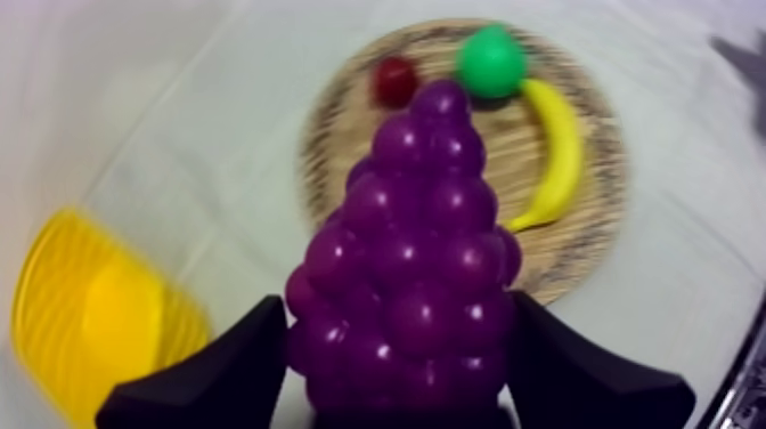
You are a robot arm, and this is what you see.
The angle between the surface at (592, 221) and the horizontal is 5°.
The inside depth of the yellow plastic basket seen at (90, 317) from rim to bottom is 107 millimeters.
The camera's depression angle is 70°.
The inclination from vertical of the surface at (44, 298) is 3°.
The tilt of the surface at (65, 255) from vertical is 7°.
